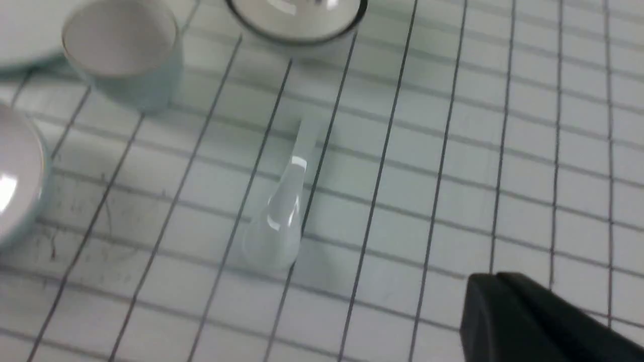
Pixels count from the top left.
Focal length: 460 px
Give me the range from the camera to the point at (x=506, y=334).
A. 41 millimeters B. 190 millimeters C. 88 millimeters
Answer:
C.
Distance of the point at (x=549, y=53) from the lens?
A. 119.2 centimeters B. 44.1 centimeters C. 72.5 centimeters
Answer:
B.
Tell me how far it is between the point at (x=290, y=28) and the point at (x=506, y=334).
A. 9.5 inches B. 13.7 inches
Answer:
B.
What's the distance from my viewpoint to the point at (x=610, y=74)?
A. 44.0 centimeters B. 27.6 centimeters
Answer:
A.
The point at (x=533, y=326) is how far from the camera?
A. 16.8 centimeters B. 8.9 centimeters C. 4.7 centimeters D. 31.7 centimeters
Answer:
B.
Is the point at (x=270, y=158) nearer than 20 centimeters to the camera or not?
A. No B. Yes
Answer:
A.
